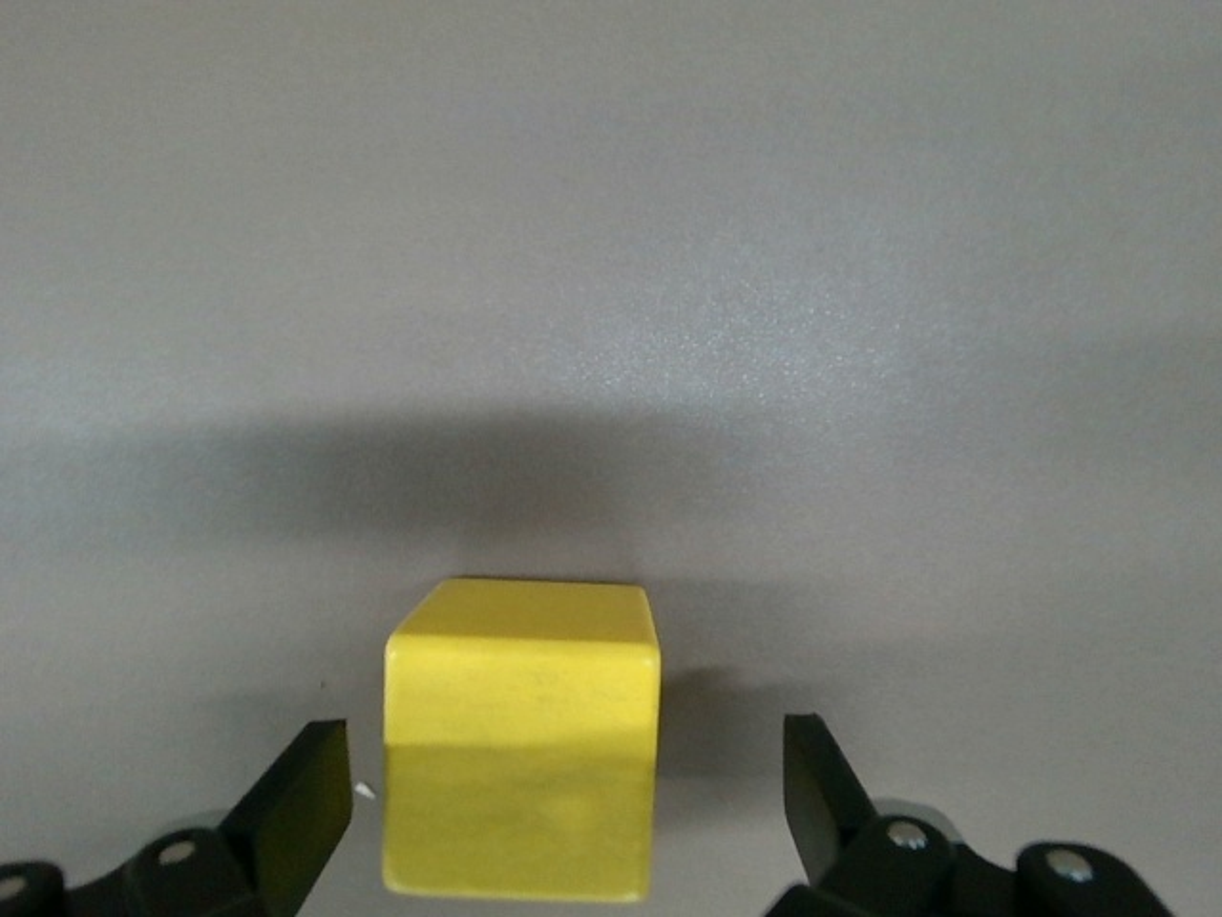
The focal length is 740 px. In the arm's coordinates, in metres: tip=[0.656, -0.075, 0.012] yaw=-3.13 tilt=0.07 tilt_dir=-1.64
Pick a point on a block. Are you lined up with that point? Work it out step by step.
Block: pixel (524, 686)
Going straight down, the gripper lands at: (567, 730)
Error right in the image ≈ -0.006 m
Error up in the image ≈ 0.019 m
Image right, in the arm's axes = (cos(yaw), sin(yaw)) = (cos(-3.13), sin(-3.13)) = (-1.000, -0.012)
Image up, in the arm's axes = (-sin(yaw), cos(yaw)) = (0.012, -1.000)
Move = error right × image right + error up × image up = -0.006 × (-1.000, -0.012) + 0.019 × (0.012, -1.000) = (0.006, -0.019) m
Target = tip + move = (0.656, -0.075) + (0.006, -0.019) = (0.662, -0.094) m
Distance to move = √(0.006² + (-0.019)²) = 0.01992 m
Lined up (within 0.02 m)? 0.01992 < 0.02, so yes
